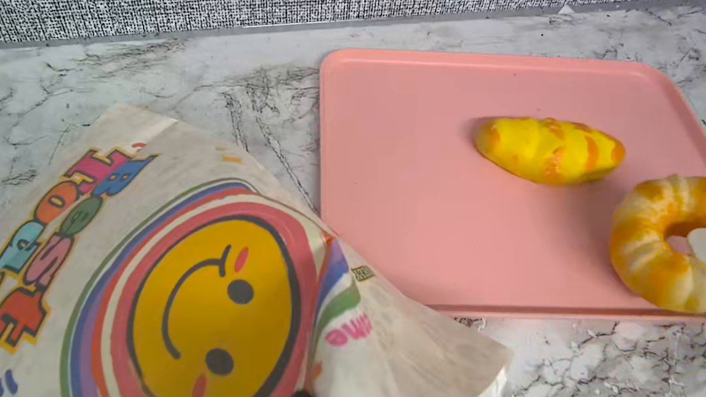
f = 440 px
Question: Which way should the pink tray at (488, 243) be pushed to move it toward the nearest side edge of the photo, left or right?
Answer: right

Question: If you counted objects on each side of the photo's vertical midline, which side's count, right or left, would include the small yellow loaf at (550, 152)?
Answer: right

